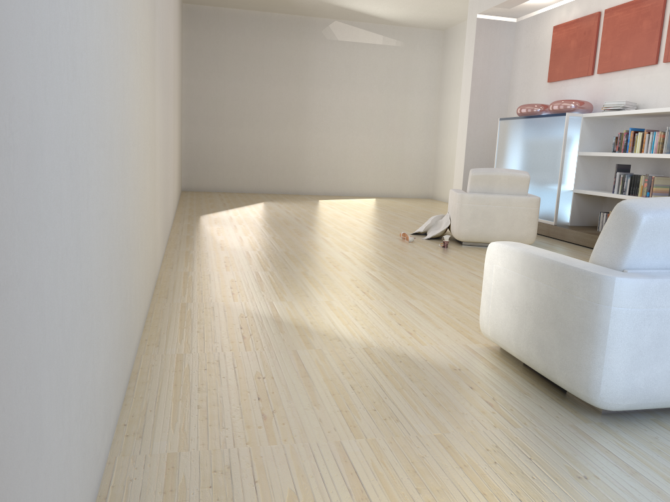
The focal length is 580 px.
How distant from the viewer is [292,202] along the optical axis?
10335 millimetres

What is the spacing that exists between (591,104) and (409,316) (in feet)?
17.6

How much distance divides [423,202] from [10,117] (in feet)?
36.7

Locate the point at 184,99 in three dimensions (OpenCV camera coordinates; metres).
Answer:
(-2.96, -2.97, 11.39)

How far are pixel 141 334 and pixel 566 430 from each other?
6.54ft

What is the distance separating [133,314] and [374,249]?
11.7 feet

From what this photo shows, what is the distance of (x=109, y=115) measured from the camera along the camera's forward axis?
1764 millimetres

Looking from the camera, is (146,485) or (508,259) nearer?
(146,485)

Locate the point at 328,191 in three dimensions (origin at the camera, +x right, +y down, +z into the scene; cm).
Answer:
(-13, -127, 1240)

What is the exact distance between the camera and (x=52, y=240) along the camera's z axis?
1.06m

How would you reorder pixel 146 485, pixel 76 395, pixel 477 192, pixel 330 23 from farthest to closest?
pixel 330 23 > pixel 477 192 > pixel 146 485 > pixel 76 395

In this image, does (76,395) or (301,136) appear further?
(301,136)

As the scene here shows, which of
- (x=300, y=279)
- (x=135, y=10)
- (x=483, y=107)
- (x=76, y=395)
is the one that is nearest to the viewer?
(x=76, y=395)

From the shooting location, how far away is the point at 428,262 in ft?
17.3

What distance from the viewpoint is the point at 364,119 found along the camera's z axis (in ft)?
40.3

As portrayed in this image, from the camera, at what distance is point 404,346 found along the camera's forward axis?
2.96 m

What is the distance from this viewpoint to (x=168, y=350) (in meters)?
2.73

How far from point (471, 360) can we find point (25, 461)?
2.22 meters

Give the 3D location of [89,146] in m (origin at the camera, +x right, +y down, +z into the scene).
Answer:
(-0.61, -0.26, 1.44)

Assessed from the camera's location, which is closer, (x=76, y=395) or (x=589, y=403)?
(x=76, y=395)

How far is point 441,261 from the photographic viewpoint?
17.7ft

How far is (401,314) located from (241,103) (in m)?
9.08

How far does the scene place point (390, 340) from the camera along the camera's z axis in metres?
3.04
